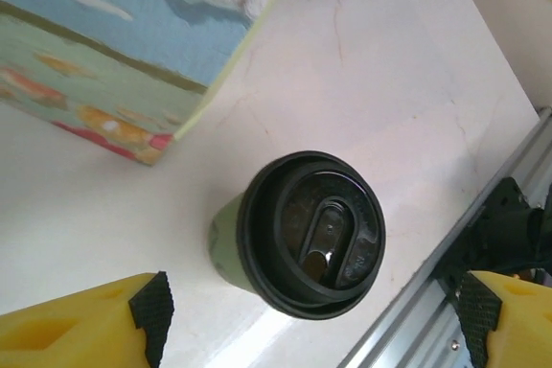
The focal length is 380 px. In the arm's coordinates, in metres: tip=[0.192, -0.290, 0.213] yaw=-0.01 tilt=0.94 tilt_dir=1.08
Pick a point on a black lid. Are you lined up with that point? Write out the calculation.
Black lid: pixel (311, 232)
Going straight down, the gripper lands at: (158, 291)
Offset right in the image ≈ 0.047 m
Offset up in the image ≈ 0.027 m
Image right, in the arm's axes = (cos(yaw), sin(yaw)) = (cos(-0.01), sin(-0.01)) = (1.000, -0.010)
Image up, in the arm's axes = (-sin(yaw), cos(yaw)) = (0.010, 1.000)
Move = offset right × image right + offset up × image up = 0.047 × (1.000, -0.010) + 0.027 × (0.010, 1.000) = (0.047, 0.027) m
New position = tip + move = (0.192, -0.290) + (0.047, 0.027) = (0.239, -0.263) m
Length of the move = √(0.047² + 0.027²) = 0.054 m
Lined up (within 0.02 m)? 0.054 ≥ 0.02, so no
